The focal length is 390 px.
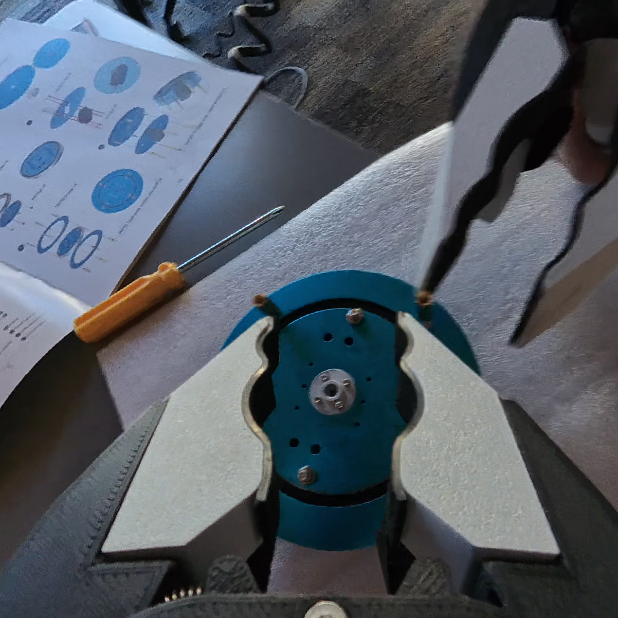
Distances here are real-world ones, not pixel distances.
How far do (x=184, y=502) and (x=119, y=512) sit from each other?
11 mm

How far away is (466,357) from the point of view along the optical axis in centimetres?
15.6

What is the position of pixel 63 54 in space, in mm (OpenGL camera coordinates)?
(-209, 214, -386)

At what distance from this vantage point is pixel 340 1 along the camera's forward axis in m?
1.590

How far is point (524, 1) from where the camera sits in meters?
0.145

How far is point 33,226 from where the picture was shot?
1.000ft

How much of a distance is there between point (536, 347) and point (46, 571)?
0.608 feet

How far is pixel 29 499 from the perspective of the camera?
8.35 inches

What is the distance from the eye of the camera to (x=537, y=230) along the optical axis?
7.83 inches

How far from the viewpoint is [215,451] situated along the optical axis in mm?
79

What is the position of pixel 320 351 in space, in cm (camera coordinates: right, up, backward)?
(0.6, -2.1, -17.4)

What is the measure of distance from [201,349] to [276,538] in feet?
0.352

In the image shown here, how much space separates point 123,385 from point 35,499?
2.89 inches

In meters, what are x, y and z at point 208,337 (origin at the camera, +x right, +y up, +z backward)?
(-0.055, -0.018, -0.226)

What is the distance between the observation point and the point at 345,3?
1578 millimetres

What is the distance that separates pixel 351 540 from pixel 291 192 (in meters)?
0.204

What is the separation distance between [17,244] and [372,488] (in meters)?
0.300

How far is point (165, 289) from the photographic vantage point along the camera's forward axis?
0.245 meters
